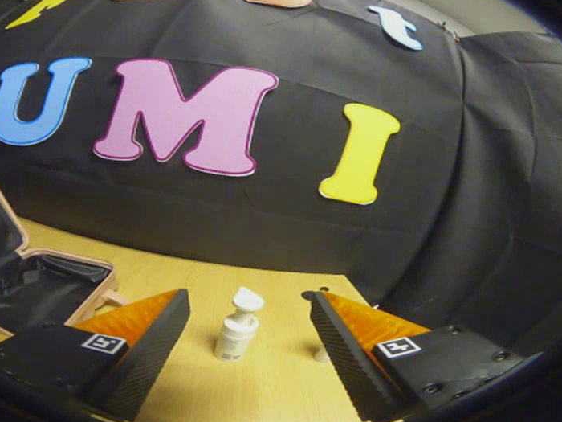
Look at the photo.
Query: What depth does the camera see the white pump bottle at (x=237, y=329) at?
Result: 279 millimeters
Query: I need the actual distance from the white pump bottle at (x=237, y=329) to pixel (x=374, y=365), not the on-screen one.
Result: 248 millimeters
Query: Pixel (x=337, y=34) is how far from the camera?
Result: 481 millimeters
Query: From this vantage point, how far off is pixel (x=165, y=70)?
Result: 424 millimeters
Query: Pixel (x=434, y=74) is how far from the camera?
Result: 570 millimeters
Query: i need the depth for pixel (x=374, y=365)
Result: 70 millimeters
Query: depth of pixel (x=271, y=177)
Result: 557 millimeters
